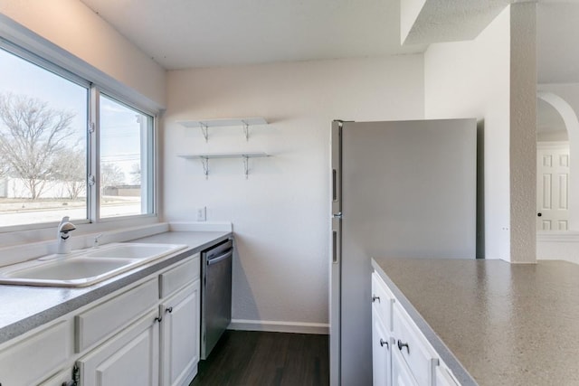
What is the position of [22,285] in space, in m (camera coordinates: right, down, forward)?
(-1.01, 0.35, 1.02)

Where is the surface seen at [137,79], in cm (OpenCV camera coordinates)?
(-124, -93, 222)

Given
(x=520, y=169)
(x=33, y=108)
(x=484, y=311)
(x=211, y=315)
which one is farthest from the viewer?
(x=211, y=315)

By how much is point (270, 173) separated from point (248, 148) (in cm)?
30

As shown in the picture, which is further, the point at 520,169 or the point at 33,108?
the point at 33,108

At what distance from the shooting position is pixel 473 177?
144cm

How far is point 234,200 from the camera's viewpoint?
99.4 inches

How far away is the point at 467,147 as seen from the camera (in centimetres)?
145

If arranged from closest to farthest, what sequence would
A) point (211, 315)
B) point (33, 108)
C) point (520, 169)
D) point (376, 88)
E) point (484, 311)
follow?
point (484, 311)
point (520, 169)
point (33, 108)
point (211, 315)
point (376, 88)

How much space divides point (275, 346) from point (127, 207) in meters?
1.70

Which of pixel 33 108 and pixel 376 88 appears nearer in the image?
pixel 33 108

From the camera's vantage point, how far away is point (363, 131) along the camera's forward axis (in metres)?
1.53

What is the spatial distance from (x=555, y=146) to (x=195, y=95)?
17.4ft

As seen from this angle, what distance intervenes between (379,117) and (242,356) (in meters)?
2.26

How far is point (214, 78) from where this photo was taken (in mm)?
2559

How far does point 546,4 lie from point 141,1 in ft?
7.23

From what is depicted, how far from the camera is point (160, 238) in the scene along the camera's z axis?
219 centimetres

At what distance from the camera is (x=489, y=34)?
1.38 meters

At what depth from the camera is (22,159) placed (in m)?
1.51

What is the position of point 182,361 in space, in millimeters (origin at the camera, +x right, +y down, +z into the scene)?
(-640, 1004, 1620)

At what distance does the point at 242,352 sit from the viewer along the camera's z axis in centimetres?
214

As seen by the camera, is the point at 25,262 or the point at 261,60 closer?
the point at 25,262

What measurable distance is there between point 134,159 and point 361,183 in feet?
6.57
